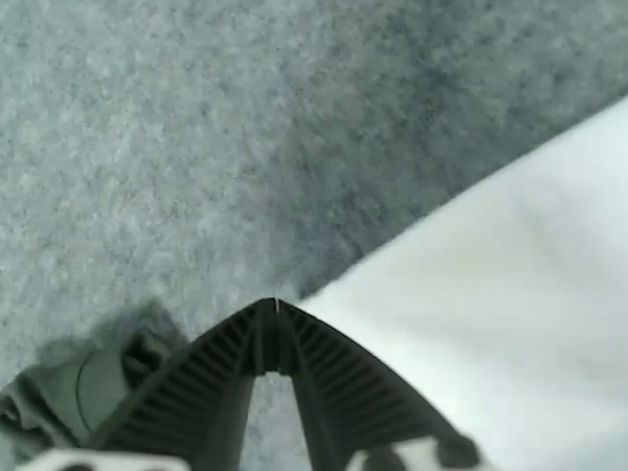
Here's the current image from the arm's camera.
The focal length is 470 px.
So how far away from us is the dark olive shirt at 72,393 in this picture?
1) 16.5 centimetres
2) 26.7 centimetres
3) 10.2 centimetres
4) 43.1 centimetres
1
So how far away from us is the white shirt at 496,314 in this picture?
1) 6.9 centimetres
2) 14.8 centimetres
2
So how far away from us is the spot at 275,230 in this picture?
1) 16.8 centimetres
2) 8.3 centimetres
1
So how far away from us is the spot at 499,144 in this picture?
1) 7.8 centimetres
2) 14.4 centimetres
2
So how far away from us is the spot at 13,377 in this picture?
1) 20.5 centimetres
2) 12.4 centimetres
1
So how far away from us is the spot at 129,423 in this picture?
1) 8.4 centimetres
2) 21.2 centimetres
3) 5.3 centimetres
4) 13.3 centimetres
1
